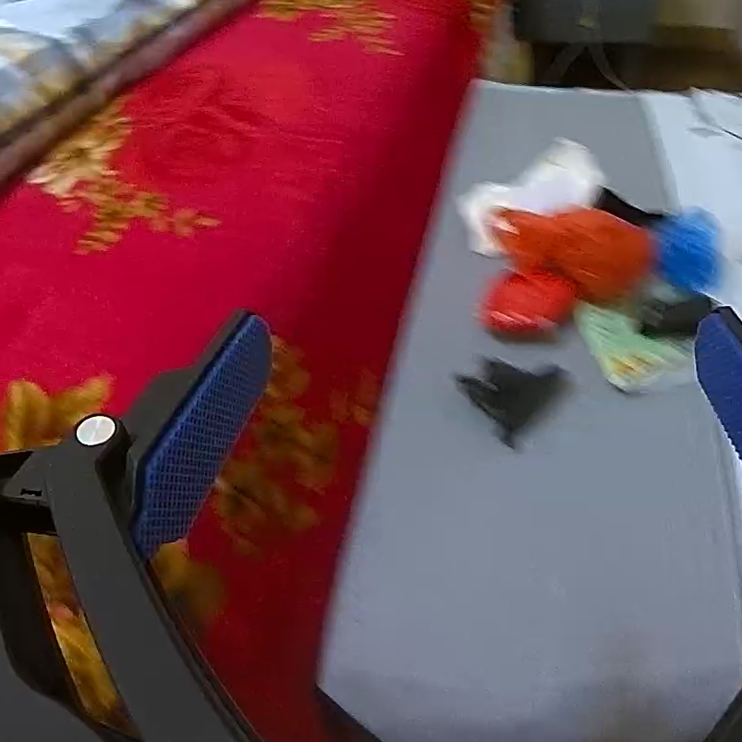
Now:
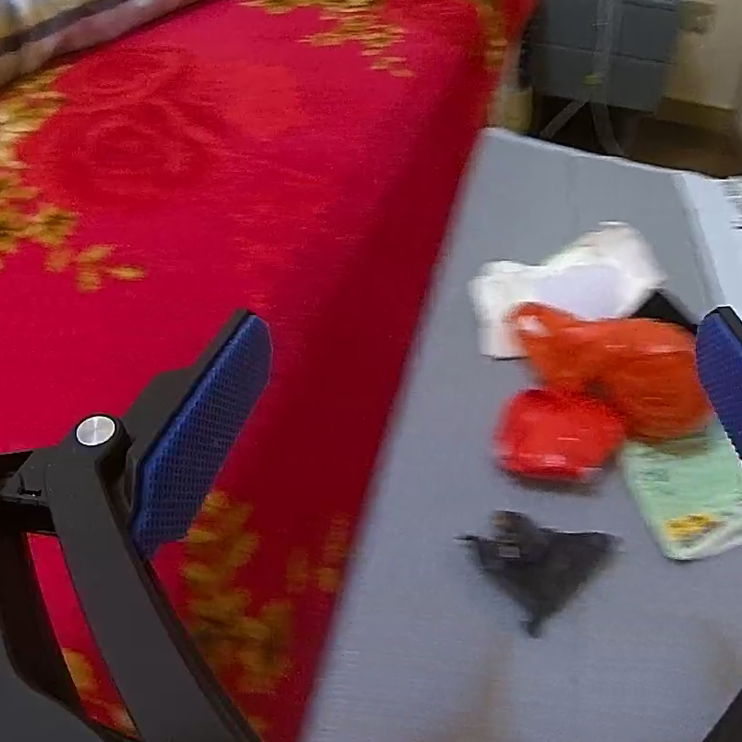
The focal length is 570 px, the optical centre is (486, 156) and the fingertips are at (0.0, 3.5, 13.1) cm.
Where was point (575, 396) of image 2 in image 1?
[538, 273]
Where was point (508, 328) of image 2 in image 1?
[488, 230]
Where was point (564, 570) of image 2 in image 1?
[532, 397]
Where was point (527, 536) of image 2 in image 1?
[505, 377]
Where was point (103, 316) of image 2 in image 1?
[201, 251]
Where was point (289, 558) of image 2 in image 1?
[332, 395]
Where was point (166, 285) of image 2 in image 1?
[236, 230]
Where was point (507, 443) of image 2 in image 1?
[489, 311]
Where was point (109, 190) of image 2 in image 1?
[184, 175]
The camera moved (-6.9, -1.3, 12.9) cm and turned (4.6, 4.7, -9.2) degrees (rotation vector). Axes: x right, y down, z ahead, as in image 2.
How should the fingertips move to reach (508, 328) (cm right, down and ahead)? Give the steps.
Match in image 1: (488, 230)
Lens distortion: small
Corrected for the turn = (488, 230) rotated by (-4.6, -4.7, 9.2) degrees = (425, 273)
Disparity in x = 425 - 508 = -83 px
Pixels from centre = 425 - 486 = -61 px
Depth = (focal length * move right - pixels from centre * move ahead) / disparity = (570 * (-6.9) - (-61) * 12.9) / (-83) = (-3933 - (-786.9)) / (-83) = -3146.1 / (-83) = 37.9 cm
Right of the camera ≈ 1.5 cm
Down from the camera ≈ 11.8 cm
Offset = (right, down, depth) - fingertips = (1.5, 11.8, 37.9) - (0.0, 3.5, 13.1) = (1.5, 8.3, 24.8) cm
Would the fingertips close on that exact spot? no
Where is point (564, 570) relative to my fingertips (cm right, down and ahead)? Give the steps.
Match in image 1: (532, 397)
Lens distortion: too large to triangulate
Depth by eye ≈ 23.6 cm
Right of the camera ≈ 4.0 cm
Down from the camera ≈ 21.5 cm
Offset = (right, down, depth) - fingertips = (4.0, 21.5, 23.6) - (0.0, 3.5, 13.1) = (4.0, 18.0, 10.5) cm
Would the fingertips close on that exact spot? no
